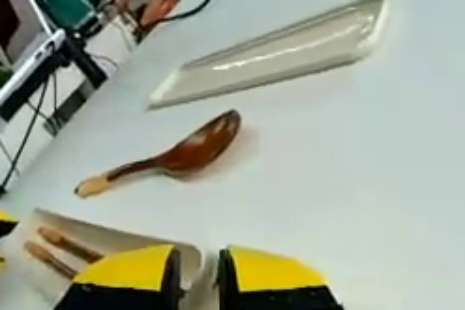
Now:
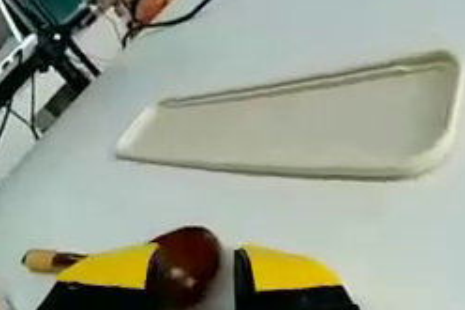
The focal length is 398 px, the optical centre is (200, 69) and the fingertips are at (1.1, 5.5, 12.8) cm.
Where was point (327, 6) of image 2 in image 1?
out of view
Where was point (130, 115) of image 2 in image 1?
[157, 80]
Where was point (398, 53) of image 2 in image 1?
out of view
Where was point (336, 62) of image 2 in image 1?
[310, 13]
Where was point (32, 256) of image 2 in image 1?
[85, 185]
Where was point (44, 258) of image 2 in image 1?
[97, 183]
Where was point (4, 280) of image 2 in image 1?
[58, 210]
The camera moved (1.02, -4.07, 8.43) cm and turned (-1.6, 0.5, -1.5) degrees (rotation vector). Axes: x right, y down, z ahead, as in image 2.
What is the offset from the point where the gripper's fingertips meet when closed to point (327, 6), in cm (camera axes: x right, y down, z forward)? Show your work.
Same point in image 1: out of view, so can't triangulate
Depth ≈ 25.6 cm
Right of the camera ≈ 8.5 cm
Down from the camera ≈ -4.2 cm
From the fingertips = (right, down, depth) − fingertips = (8.5, -4.2, 25.6) − (1.1, 5.5, 12.8) = (7.4, -9.7, 12.8) cm
Would the fingertips close on that exact spot? no
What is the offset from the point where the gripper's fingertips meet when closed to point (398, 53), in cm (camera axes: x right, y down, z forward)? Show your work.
Same point in image 1: out of view, so can't triangulate
Depth ≈ 15.4 cm
Right of the camera ≈ 8.4 cm
Down from the camera ≈ -0.7 cm
From the fingertips = (right, down, depth) − fingertips = (8.4, -0.7, 15.4) − (1.1, 5.5, 12.8) = (7.3, -6.2, 2.6) cm
Would the fingertips close on that exact spot? no
